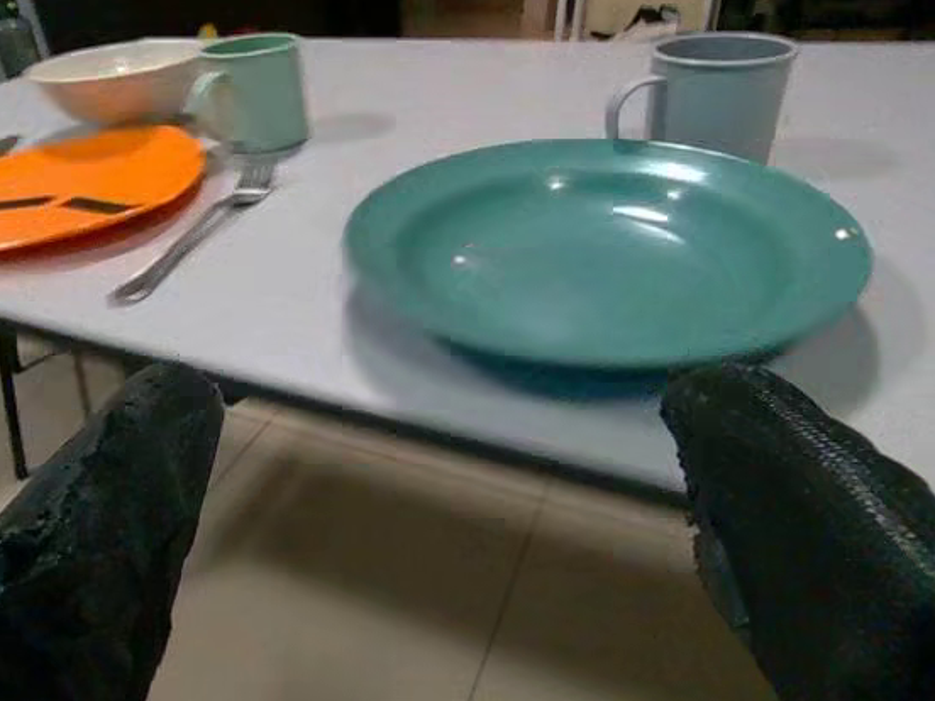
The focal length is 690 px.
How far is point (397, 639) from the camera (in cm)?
86.4
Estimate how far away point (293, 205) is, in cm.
43.3
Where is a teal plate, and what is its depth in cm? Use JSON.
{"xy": [597, 253], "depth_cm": 33.2}
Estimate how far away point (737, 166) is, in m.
0.344
